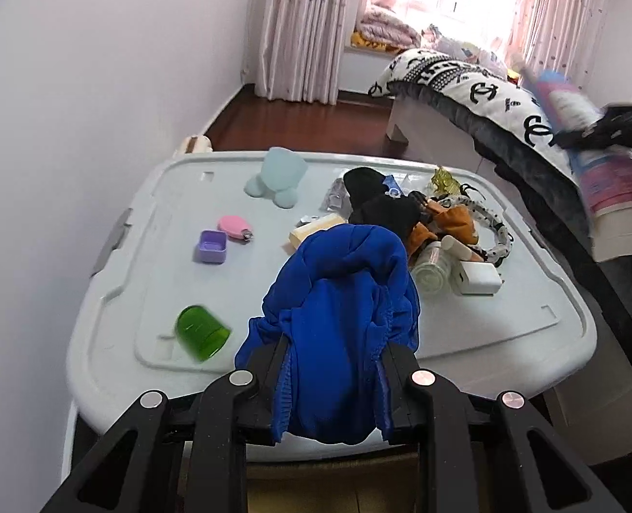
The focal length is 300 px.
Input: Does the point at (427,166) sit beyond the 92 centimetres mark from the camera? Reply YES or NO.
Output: NO
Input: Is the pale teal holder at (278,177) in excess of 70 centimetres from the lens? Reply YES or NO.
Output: NO
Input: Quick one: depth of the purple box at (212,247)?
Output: Relative to the camera, the purple box at (212,247) sits at a depth of 30.3 centimetres.
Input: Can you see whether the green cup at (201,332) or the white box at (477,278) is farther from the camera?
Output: When the green cup at (201,332) and the white box at (477,278) are compared by camera distance, the farther is the white box.
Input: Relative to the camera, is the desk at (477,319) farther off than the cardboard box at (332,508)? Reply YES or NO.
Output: NO
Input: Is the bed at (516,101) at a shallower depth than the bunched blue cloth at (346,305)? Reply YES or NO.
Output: NO
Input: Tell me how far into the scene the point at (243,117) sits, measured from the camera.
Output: Along the camera's viewing axis, the point at (243,117) is 163.5 centimetres out.
